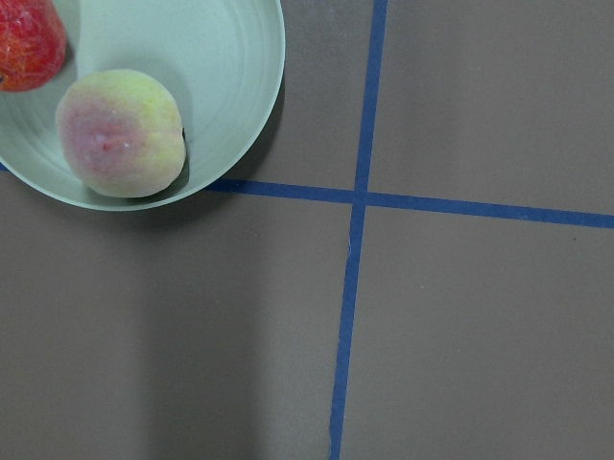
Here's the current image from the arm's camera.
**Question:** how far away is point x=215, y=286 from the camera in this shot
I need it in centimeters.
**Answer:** 34.0

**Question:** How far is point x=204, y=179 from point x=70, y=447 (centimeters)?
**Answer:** 23.7

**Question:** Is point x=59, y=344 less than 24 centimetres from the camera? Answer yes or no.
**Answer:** no

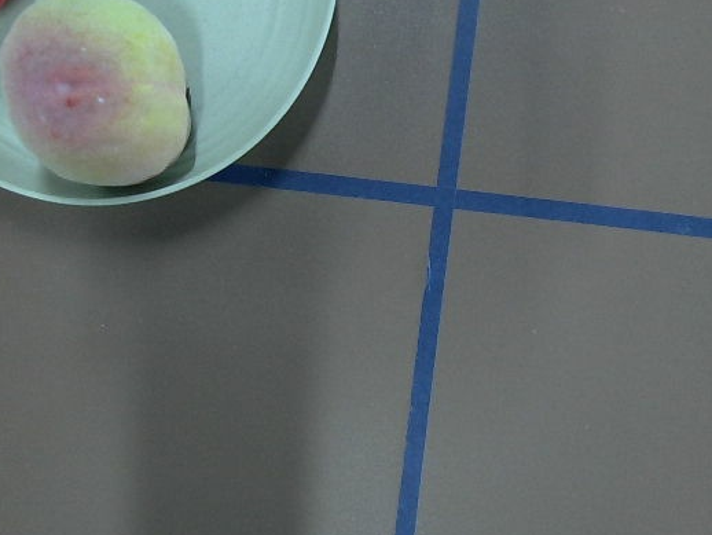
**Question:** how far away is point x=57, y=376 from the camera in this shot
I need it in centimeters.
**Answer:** 33.6

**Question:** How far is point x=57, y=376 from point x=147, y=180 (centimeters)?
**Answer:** 11.7

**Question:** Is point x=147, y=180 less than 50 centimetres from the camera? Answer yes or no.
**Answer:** yes

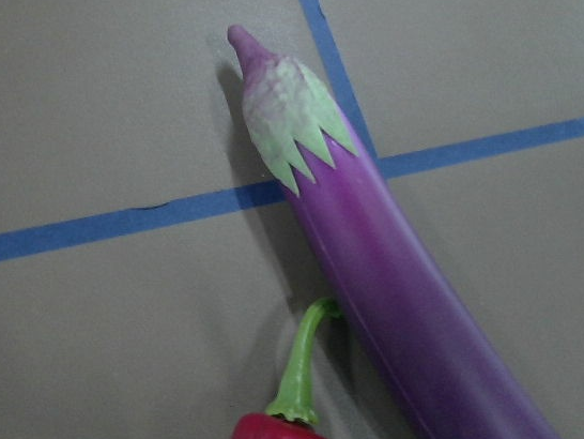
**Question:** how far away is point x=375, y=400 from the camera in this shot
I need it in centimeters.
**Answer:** 19.5

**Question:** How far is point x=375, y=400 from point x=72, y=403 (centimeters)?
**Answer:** 11.2

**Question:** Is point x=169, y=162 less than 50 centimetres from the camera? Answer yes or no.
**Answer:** yes

